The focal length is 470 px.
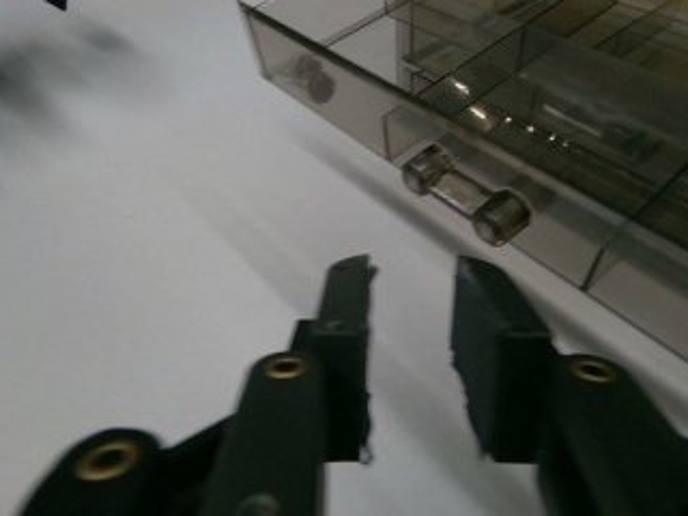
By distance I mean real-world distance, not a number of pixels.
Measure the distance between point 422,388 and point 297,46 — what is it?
0.128m

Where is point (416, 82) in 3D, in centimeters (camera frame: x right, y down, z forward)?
(3.8, -9.1, 24.1)

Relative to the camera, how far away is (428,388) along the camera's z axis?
6.78 inches

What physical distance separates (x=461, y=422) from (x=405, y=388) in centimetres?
2.3

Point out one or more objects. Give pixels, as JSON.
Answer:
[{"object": "clear cylindrical knob", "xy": [463, 194]}, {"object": "box", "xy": [598, 119]}]

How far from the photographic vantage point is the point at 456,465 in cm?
15.5

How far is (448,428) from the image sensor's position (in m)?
0.162

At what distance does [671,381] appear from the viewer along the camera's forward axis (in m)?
0.162

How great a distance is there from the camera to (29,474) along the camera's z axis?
6.72 inches

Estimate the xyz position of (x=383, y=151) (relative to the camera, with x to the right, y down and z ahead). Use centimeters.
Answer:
(1.3, -3.4, 15.1)

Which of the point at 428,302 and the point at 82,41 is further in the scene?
the point at 82,41

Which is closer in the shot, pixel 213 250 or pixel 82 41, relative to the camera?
pixel 213 250

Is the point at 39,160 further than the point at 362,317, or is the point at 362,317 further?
the point at 39,160

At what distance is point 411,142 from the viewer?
0.135m

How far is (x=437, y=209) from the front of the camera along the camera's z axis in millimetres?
226

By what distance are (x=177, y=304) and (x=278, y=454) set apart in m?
0.167

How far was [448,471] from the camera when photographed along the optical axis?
15.4 cm

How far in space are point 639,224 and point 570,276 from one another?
0.083ft
